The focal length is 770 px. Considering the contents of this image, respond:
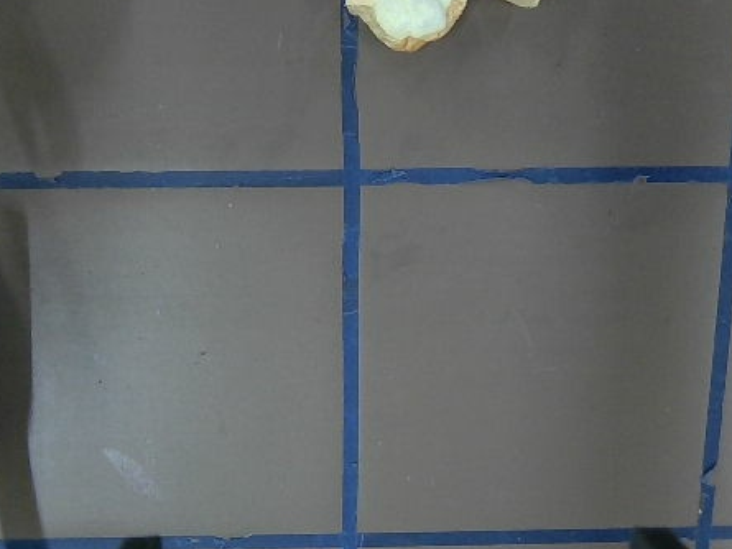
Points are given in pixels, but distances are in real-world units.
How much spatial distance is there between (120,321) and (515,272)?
0.810 ft

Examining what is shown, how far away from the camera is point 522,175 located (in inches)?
18.45

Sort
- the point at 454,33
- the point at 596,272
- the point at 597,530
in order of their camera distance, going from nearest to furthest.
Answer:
the point at 454,33, the point at 596,272, the point at 597,530

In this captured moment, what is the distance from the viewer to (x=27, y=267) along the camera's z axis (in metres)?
0.461

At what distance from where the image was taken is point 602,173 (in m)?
0.471

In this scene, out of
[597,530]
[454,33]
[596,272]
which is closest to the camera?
[454,33]

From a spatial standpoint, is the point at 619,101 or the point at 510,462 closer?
the point at 619,101

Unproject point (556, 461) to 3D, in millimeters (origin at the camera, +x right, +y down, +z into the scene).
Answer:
(124, 121, 503)

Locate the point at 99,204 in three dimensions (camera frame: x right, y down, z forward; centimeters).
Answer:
(-16.1, -4.2, 45.7)

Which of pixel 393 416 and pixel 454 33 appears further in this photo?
pixel 393 416

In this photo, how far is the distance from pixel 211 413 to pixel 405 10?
0.269m

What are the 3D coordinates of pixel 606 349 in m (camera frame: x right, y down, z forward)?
(0.152, 0.047, 0.491)

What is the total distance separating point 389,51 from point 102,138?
0.177 meters

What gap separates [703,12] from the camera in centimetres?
45.8

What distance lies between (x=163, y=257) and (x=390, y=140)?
6.12 inches

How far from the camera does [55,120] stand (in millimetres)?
447

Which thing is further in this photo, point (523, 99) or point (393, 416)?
point (393, 416)

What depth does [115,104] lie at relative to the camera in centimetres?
44.7

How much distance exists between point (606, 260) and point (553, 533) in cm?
18.5

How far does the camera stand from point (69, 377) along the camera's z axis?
0.474 metres

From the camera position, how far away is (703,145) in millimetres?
472

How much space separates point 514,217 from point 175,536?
0.984 ft

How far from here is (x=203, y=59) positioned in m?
0.446
